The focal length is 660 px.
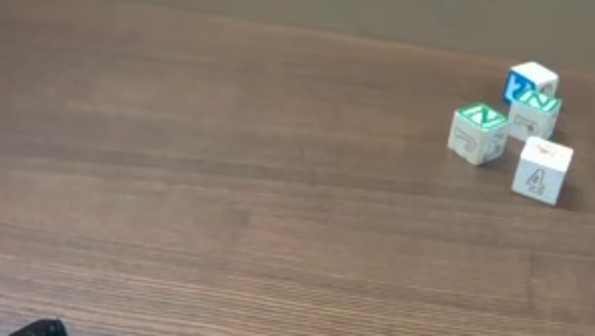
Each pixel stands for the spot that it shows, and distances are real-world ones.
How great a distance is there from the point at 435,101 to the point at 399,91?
3.1cm

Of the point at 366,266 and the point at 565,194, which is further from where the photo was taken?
the point at 565,194

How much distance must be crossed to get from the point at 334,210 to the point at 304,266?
2.08 inches

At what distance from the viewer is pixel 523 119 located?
46.5 cm

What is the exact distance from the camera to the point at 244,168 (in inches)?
16.78

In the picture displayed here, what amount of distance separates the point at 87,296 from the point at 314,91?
0.248 m

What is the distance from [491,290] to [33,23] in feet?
1.463

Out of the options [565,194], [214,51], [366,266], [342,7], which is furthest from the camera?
[342,7]

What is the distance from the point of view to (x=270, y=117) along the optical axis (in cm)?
47.7

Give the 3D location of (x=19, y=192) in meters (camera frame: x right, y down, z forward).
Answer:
(-0.155, 0.013, 0.395)

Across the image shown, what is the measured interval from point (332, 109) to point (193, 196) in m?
0.142

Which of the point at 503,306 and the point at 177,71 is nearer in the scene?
the point at 503,306

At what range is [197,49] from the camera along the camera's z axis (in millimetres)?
564

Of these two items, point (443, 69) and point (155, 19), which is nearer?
point (443, 69)

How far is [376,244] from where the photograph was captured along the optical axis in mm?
371

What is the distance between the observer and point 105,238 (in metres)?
0.366

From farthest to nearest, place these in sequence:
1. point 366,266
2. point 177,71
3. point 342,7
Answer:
point 342,7 → point 177,71 → point 366,266

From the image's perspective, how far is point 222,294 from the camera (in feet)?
1.102

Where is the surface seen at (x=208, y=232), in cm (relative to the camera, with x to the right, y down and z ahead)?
(-4.7, 3.5, 37.4)

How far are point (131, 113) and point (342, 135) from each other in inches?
5.79

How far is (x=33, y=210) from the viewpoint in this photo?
0.382 metres

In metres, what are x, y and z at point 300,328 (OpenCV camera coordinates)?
(0.003, 0.076, 0.320)

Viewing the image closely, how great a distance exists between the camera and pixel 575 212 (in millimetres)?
404
